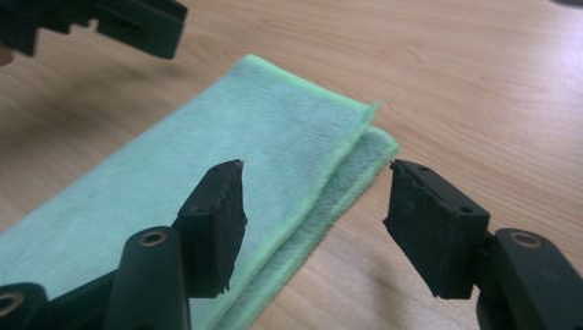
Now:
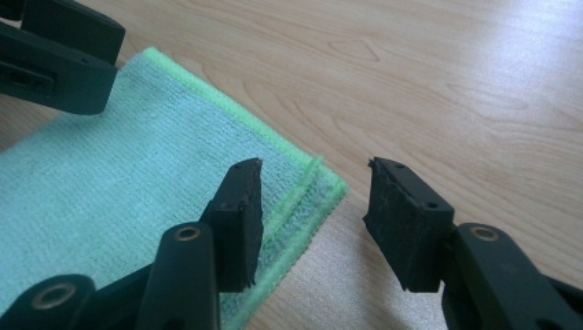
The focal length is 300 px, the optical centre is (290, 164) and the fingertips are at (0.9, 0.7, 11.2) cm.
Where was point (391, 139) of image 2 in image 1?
[434, 116]
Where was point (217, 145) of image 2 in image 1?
[303, 114]
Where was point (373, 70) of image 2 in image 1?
[418, 69]
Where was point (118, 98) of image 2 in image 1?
[228, 90]
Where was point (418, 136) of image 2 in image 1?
[456, 113]
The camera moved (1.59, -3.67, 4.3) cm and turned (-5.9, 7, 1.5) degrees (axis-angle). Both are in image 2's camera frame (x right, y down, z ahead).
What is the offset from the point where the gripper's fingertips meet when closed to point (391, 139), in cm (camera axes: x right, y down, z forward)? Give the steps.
Match in image 1: (434, 116)
Lens distortion: small
Without the rotation = (434, 116) rotated by (5.9, -7, -1.5) degrees = (392, 84)
Disparity in y = 84 - 139 = -55 px
Pixels from centre = 84 - 164 = -80 px
Depth = (focal length * move down - pixels from centre * move ahead) / disparity = (300 * (-3.67) - (-80) * 4.3) / (-55) = (-1101 - (-344)) / (-55) = -757 / (-55) = 13.8 cm
Right of the camera = (x - centre x) * depth / focal length = (391 - 290) * 13.8 / 300 = 4.6 cm
Down from the camera = (y - centre y) * depth / focal length = (139 - 164) * 13.8 / 300 = -1.1 cm
From the fingertips = (right, down, depth) - fingertips = (4.6, -1.1, 13.8) - (0.9, 0.7, 11.2) = (3.7, -1.8, 2.6) cm
Would closing now pinch that exact spot? no
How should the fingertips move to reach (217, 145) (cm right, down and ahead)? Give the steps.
Match in image 1: (303, 114)
Lens distortion: small
Without the rotation = (303, 114) rotated by (5.9, -7, -1.5) degrees = (264, 82)
Disparity in y = 82 - 145 = -63 px
Pixels from centre = 82 - 164 = -82 px
Depth = (focal length * move down - pixels from centre * move ahead) / disparity = (300 * (-3.67) - (-82) * 4.3) / (-63) = (-1101 - (-352.6)) / (-63) = -748.4 / (-63) = 11.9 cm
Right of the camera = (x - centre x) * depth / focal length = (217 - 290) * 11.9 / 300 = -2.9 cm
Down from the camera = (y - centre y) * depth / focal length = (145 - 164) * 11.9 / 300 = -0.8 cm
From the fingertips = (right, down, depth) - fingertips = (-2.9, -0.8, 11.9) - (0.9, 0.7, 11.2) = (-3.8, -1.5, 0.7) cm
Would closing now pinch that exact spot? maybe
